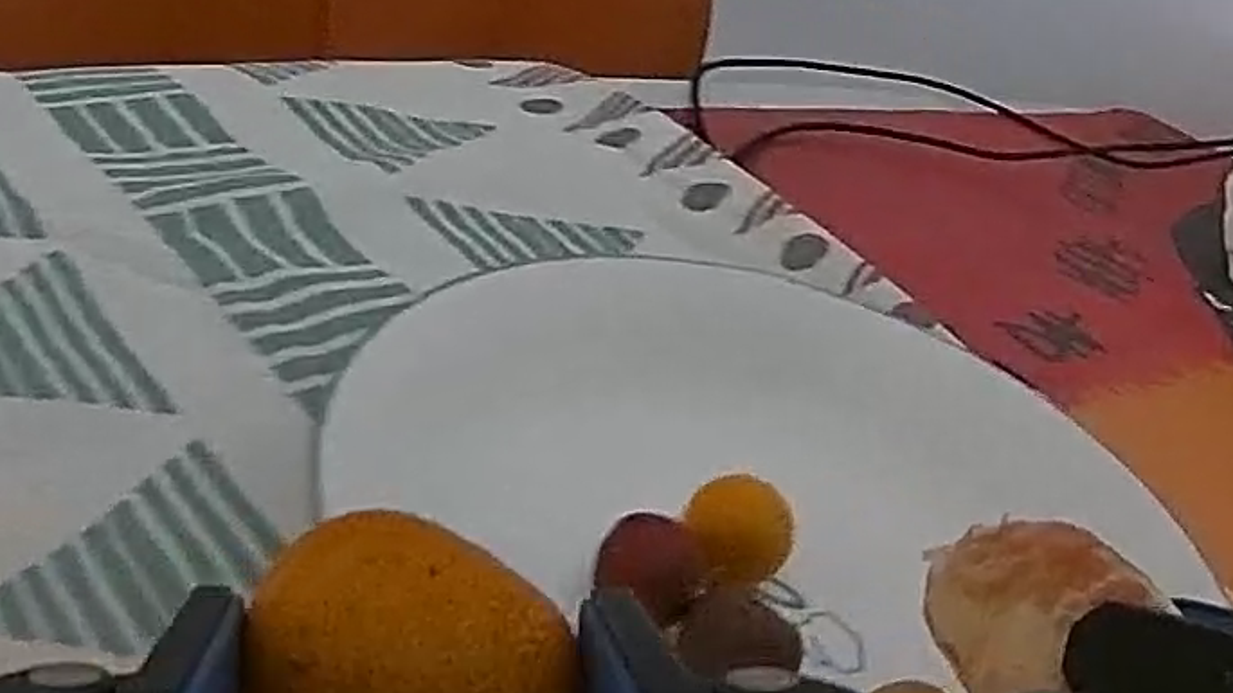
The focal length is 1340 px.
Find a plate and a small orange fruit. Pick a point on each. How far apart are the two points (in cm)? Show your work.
Plate: pixel (537, 404), depth ≈ 30.5 cm
Small orange fruit: pixel (737, 517), depth ≈ 27.7 cm
Difference in the image plane ≈ 4.6 cm
Depth difference = 30.5 - 27.7 = 2.8 cm
Distance = √(difference in the image plane² + depth difference²) = √(4.6² + 2.8²) = 5.4 cm
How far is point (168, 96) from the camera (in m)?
0.463
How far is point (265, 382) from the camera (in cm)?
32.4
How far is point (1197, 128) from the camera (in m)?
0.785
